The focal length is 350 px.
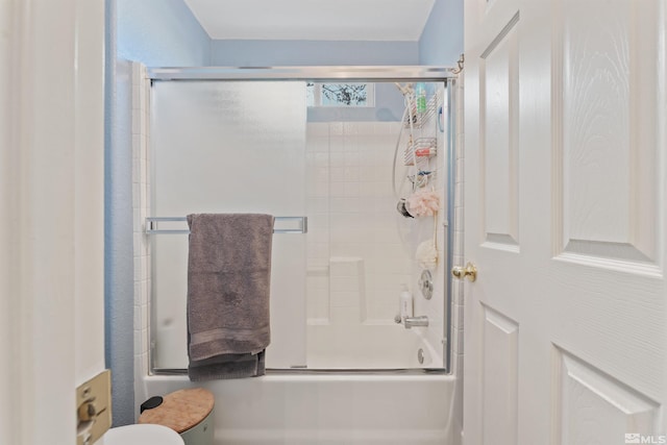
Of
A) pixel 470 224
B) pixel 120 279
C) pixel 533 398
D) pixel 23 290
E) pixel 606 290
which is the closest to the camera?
pixel 23 290

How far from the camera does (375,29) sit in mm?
2340

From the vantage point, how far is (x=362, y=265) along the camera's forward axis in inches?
93.1

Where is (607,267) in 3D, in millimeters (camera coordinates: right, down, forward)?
(399, 65, 509)

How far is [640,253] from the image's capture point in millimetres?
458

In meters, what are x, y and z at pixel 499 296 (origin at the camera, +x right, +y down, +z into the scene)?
(0.40, 0.18, 0.85)

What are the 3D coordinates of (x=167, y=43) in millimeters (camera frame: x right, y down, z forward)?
(-861, -929, 1806)

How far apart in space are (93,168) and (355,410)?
1.46 metres

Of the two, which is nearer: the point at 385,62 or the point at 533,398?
the point at 533,398

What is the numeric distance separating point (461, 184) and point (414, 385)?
0.86 metres

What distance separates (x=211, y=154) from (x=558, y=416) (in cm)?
149

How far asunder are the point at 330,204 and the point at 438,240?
893mm

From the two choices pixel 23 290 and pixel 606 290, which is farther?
pixel 606 290

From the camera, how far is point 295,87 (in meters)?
1.57

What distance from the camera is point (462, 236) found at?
1.45 metres

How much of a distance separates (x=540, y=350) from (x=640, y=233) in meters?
0.31

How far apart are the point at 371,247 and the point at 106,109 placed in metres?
1.64

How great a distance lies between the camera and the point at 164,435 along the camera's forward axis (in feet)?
3.53

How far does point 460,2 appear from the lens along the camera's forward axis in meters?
1.65

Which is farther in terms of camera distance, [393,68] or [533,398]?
[393,68]

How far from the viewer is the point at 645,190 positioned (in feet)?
1.49

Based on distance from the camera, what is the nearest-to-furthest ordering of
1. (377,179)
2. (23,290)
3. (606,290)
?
1. (23,290)
2. (606,290)
3. (377,179)

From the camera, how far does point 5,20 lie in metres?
0.25
